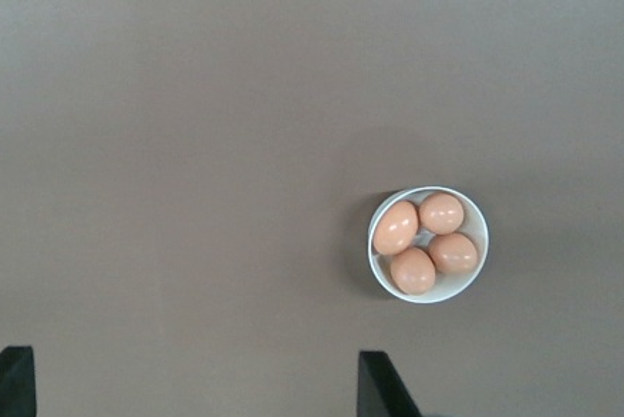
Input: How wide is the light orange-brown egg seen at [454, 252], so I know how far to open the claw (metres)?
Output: around 0.044 metres
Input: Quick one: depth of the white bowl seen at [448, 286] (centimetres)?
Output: around 54.6 centimetres
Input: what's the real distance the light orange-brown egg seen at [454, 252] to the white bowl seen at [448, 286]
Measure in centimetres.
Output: around 3.7 centimetres
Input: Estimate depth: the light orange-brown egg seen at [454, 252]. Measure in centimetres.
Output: around 53.6 centimetres
